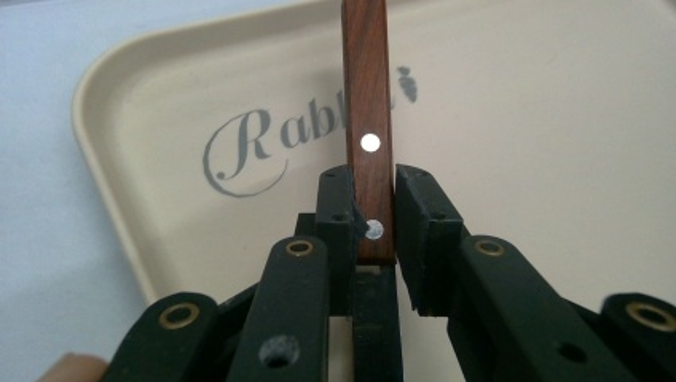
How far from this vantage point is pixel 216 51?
136 mm

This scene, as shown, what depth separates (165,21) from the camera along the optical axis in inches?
5.64

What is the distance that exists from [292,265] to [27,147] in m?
0.10

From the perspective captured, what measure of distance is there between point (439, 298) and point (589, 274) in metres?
0.10

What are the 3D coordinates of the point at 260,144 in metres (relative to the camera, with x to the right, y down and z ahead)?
(-0.028, -0.017, 0.127)

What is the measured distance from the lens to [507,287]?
0.06 m

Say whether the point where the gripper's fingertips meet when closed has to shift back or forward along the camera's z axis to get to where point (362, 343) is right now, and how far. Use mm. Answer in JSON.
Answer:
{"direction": "back", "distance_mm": 28}

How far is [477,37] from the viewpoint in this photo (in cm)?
18.3

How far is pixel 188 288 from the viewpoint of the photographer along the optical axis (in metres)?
0.10

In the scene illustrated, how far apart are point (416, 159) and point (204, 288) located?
0.300 ft

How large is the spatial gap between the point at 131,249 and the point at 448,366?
0.346 feet

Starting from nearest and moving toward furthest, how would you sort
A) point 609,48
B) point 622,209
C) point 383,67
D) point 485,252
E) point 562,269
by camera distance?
point 485,252 → point 383,67 → point 562,269 → point 622,209 → point 609,48

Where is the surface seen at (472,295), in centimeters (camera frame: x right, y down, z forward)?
(2.6, 2.0, 6.6)

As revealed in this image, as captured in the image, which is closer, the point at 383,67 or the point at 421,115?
the point at 383,67

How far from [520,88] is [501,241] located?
0.430ft

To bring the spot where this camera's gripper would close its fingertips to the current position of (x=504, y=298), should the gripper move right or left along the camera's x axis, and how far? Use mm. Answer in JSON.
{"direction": "right", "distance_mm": 18}

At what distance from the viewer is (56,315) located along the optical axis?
9.4cm

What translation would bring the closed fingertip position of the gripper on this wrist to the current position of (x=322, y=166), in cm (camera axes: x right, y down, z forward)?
(-1.6, -1.1, 1.8)

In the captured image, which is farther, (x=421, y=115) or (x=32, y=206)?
(x=421, y=115)

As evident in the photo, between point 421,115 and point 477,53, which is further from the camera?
point 477,53

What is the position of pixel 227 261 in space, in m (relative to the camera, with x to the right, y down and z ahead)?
(-0.035, 0.022, 0.108)

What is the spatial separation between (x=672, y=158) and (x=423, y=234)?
0.627 feet

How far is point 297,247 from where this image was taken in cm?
7.5

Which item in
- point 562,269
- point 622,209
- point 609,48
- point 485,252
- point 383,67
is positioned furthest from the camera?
point 609,48

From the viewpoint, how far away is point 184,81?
129 millimetres

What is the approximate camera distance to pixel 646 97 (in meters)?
0.20

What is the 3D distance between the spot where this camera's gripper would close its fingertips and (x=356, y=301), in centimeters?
3.6
